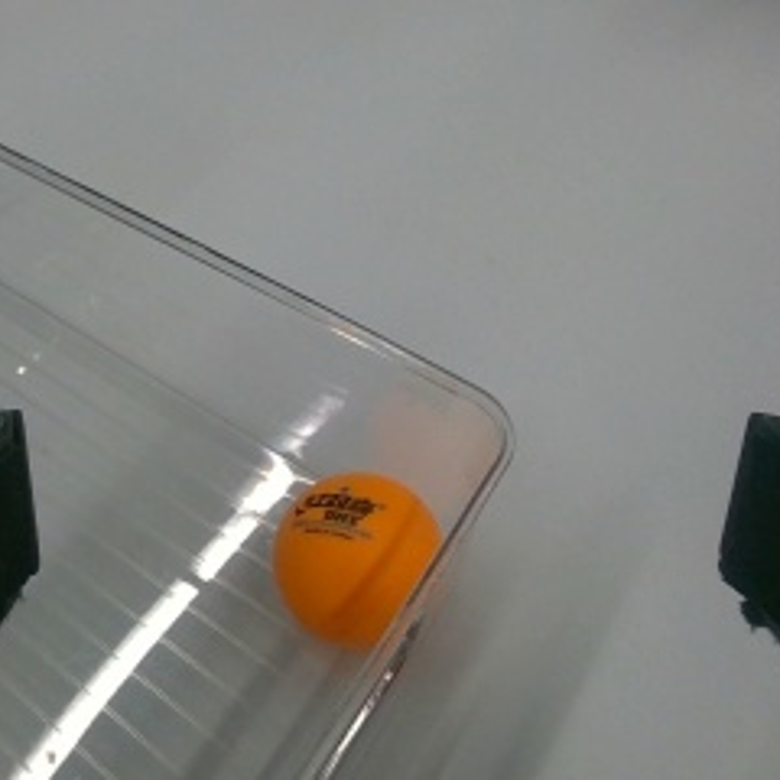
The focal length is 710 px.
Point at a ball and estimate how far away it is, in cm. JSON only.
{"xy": [355, 550], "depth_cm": 14.7}
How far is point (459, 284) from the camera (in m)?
0.251
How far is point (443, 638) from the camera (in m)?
0.185
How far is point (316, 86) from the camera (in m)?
0.321
